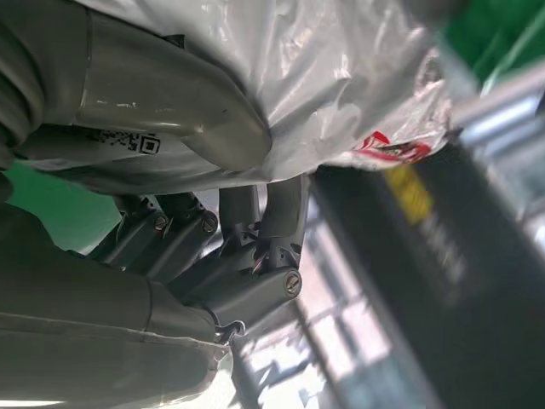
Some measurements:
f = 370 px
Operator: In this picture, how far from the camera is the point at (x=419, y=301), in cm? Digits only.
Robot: 32.3
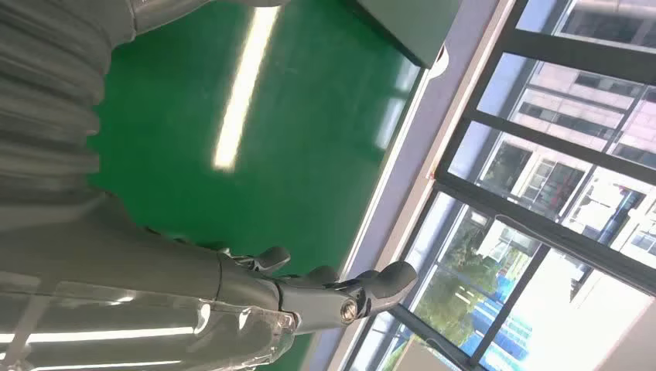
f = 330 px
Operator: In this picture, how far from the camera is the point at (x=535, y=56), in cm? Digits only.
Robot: 236.2
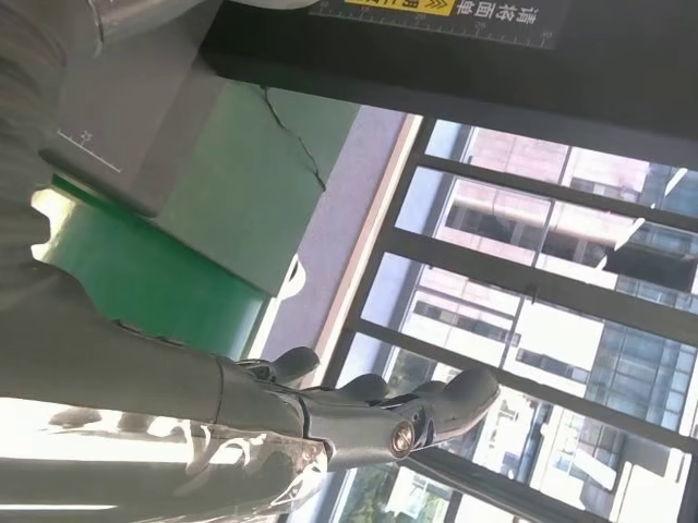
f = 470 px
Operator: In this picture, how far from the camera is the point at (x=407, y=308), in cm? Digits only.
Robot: 285.5
